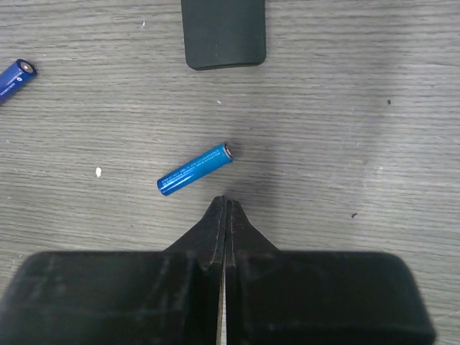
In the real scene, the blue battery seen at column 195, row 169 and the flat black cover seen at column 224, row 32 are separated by 65 millimeters, point to point.
